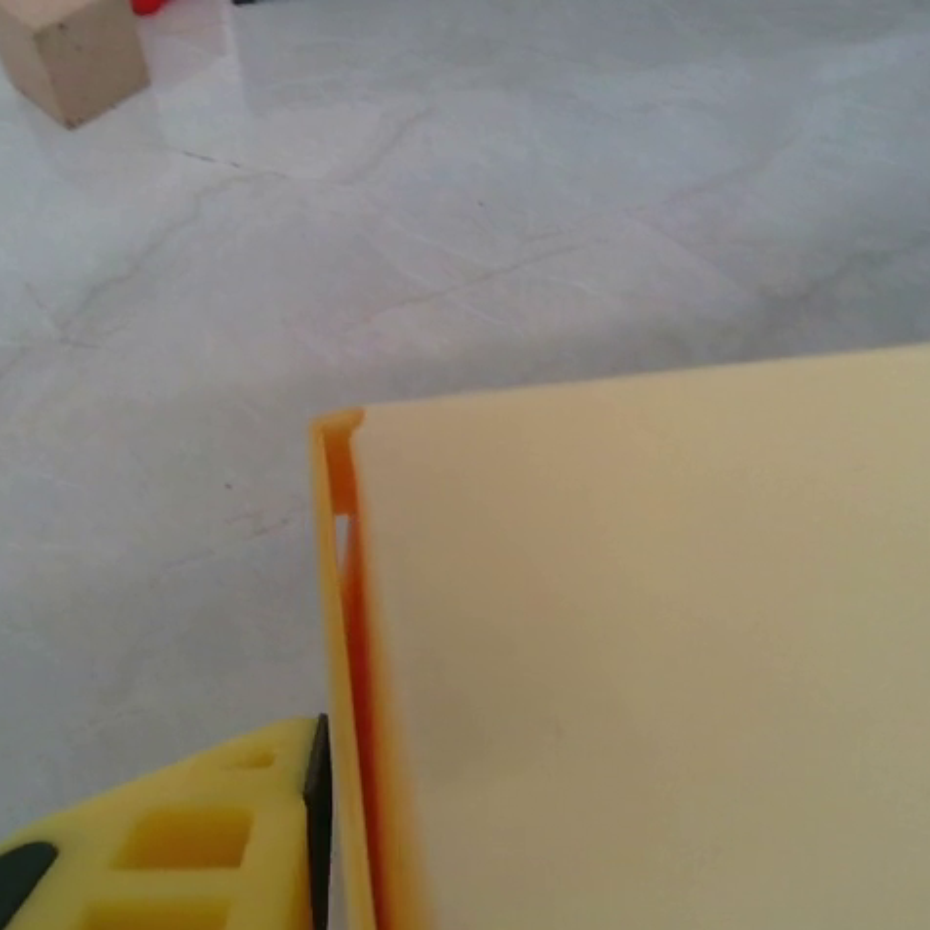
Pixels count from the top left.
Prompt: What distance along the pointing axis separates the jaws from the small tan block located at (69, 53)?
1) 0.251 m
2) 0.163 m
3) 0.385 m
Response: 2) 0.163 m

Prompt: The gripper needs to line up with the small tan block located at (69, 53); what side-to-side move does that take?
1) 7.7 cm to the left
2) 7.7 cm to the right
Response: 1) 7.7 cm to the left

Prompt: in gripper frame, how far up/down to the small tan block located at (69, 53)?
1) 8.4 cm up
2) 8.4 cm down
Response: 1) 8.4 cm up

